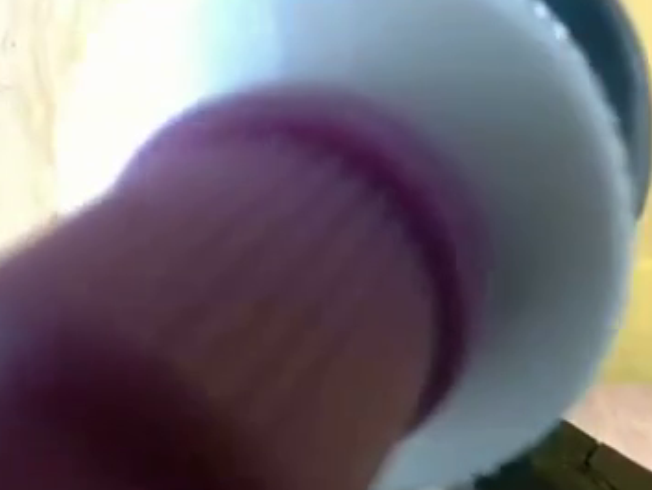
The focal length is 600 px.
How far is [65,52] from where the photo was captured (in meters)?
0.13

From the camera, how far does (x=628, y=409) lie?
0.12 metres

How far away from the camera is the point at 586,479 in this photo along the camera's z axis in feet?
0.20

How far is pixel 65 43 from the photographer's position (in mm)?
131

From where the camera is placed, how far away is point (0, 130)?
0.443 ft

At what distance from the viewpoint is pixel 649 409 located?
0.388 feet

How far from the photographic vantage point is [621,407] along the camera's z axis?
11.9 centimetres

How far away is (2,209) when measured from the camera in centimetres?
13.7

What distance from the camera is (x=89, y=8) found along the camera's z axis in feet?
0.42
